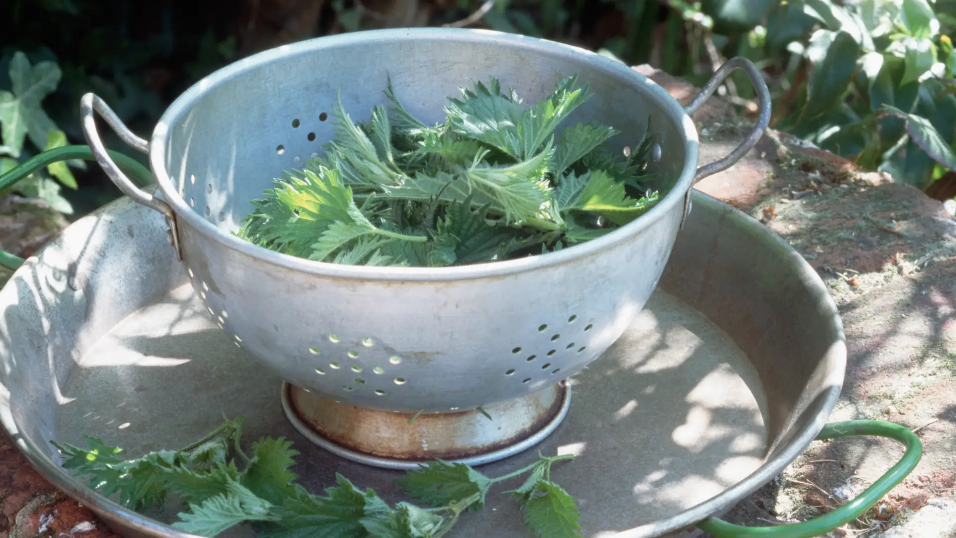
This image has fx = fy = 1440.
the bunch of nettle leaves at pixel 454,185 length estimate = 18.4 cm
depth reading for the bunch of nettle leaves at pixel 454,185 = 63.5 cm
the colander foot ring at pixel 457,427 real-world length = 12.8 cm
